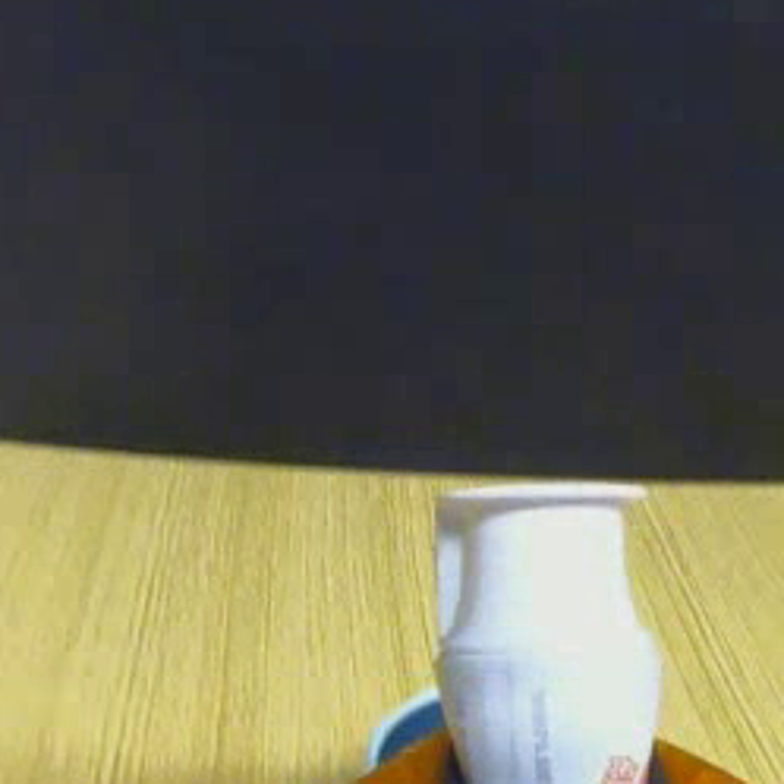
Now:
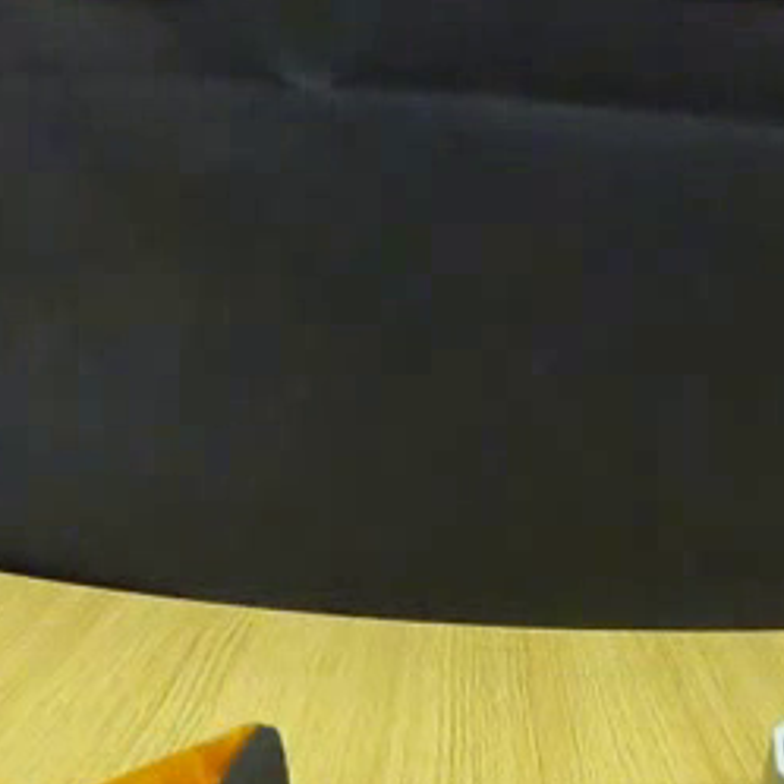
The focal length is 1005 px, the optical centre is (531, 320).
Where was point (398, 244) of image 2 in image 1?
[89, 87]
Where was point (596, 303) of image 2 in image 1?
[301, 154]
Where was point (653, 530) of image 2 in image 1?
[366, 388]
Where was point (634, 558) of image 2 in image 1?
[347, 415]
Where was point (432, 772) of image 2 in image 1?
[120, 657]
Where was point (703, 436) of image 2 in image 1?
[418, 295]
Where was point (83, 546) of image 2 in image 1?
out of view
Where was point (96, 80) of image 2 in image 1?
out of view
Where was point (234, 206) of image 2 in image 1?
out of view
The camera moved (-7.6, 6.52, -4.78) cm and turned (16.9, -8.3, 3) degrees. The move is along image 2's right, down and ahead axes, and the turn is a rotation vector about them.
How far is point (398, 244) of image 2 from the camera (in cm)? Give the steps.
Same point in image 1: (89, 87)
Lens distortion: too large to triangulate
Depth ≈ 52.1 cm
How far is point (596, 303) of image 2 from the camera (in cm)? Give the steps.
Same point in image 1: (301, 154)
Lens distortion: too large to triangulate
Depth ≈ 52.9 cm
